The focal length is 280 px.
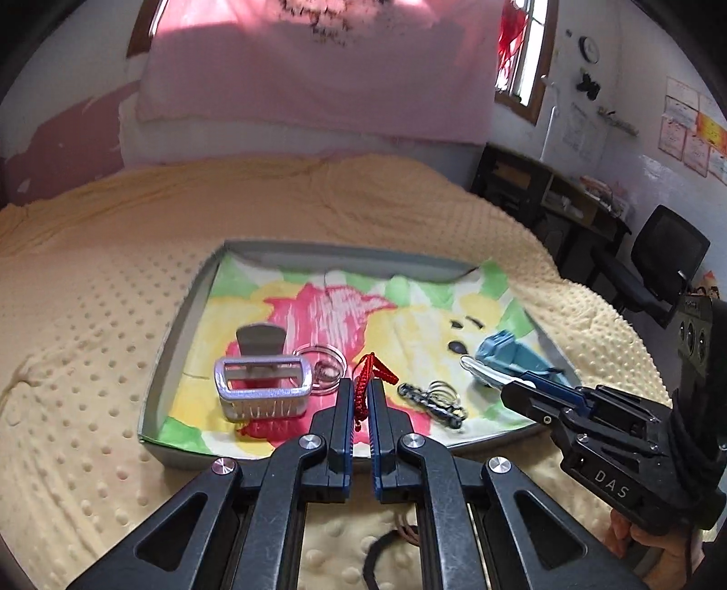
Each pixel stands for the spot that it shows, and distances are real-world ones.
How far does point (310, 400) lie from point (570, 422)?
164 mm

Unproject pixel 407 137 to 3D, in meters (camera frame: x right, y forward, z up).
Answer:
(0.178, 0.883, 0.672)

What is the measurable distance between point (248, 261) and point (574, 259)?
206.3 centimetres

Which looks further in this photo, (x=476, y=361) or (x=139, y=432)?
(x=476, y=361)

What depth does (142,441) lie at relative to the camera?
102mm

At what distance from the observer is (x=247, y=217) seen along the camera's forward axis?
52.6 centimetres

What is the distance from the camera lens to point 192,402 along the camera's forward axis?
0.523 feet

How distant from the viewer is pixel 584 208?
3.106 feet

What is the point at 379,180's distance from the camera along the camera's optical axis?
69.0 centimetres

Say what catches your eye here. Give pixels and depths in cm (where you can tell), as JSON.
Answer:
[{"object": "pink pillow", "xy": [318, 77], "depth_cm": 66.8}, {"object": "yellow dotted blanket", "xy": [91, 318]}, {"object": "clear ring", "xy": [325, 359]}, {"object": "red cord bracelet", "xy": [370, 366]}, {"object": "silver basket", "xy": [264, 386]}, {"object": "grey tray", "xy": [173, 336], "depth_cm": 17.2}]

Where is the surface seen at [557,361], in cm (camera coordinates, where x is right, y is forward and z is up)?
(20.8, 23.8, -4.7)

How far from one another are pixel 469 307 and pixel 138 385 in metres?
0.35

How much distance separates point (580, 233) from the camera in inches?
54.64

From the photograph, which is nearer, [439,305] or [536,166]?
[439,305]

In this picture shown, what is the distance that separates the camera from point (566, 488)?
0.445 feet

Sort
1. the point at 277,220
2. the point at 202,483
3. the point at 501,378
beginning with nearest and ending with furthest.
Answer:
the point at 202,483
the point at 501,378
the point at 277,220

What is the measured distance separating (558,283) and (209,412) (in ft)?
1.97

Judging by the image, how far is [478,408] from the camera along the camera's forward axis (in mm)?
204
